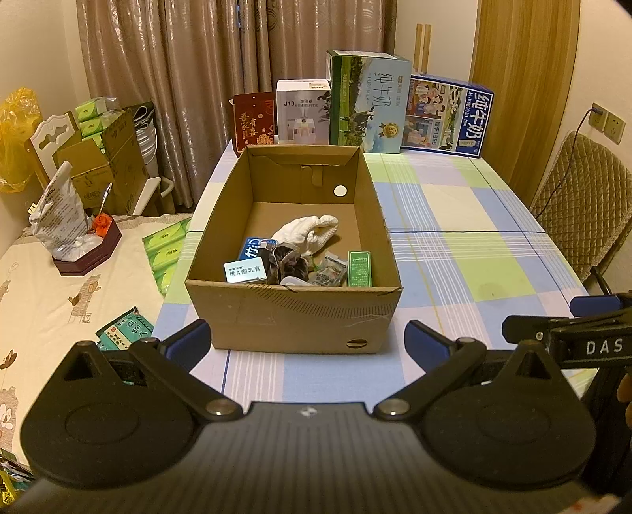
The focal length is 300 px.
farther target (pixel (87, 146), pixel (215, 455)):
pixel (87, 146)
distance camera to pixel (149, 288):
75.8 cm
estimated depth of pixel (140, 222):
100.5 cm
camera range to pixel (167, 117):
143.6 cm
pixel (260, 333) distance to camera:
32.1 cm
